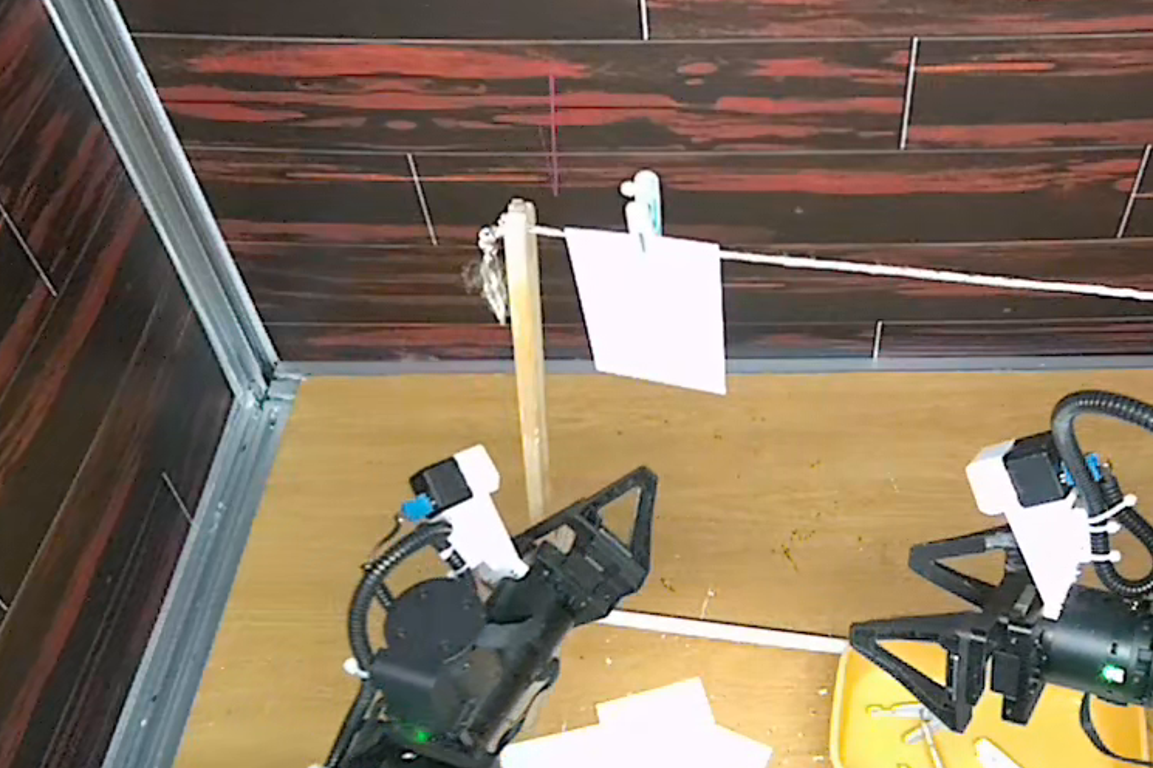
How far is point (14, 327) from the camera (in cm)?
86.5
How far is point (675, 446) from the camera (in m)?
1.167
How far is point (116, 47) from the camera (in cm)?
94.7
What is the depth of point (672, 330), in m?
0.723
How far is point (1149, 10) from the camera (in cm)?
92.5
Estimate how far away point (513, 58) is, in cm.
95.7
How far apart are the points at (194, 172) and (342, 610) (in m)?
0.661
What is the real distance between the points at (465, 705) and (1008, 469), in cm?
34.1
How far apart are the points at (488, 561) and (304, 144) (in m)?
0.522
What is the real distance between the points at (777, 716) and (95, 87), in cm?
79.0
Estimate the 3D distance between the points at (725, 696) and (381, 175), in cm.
56.9
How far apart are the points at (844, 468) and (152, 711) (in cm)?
68.0
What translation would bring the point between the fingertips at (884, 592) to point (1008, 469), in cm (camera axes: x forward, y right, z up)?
-8.5, 5.4, 7.2
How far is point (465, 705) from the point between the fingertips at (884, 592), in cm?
25.6
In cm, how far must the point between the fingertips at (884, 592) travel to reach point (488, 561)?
25.8
